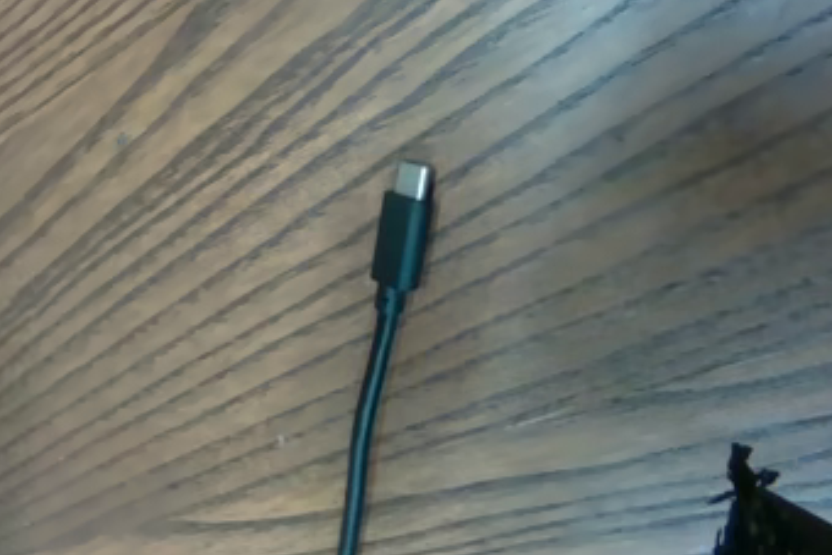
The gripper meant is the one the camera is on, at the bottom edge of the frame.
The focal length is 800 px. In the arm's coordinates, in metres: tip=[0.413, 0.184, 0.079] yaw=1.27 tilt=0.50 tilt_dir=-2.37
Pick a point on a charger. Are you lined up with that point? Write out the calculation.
Charger: pixel (400, 231)
Where the gripper would land: (515, 330)
Gap right in the image ≈ -0.024 m
Gap up in the image ≈ 0.021 m
Image right, in the arm's axes = (cos(yaw), sin(yaw)) = (cos(1.27), sin(1.27)) = (0.296, 0.955)
Image up, in the arm's axes = (-sin(yaw), cos(yaw)) = (-0.955, 0.296)
Move = gap right · image right + gap up · image up = -0.024 · (0.296, 0.955) + 0.021 · (-0.955, 0.296) = (-0.027, -0.017) m
New position = tip + move = (0.413, 0.184) + (-0.027, -0.017) = (0.386, 0.167) m
Length of the move = √((-0.027)² + (-0.017)²) = 0.032 m
Lined up (within 0.02 m)? 0.032 ≥ 0.02, so no
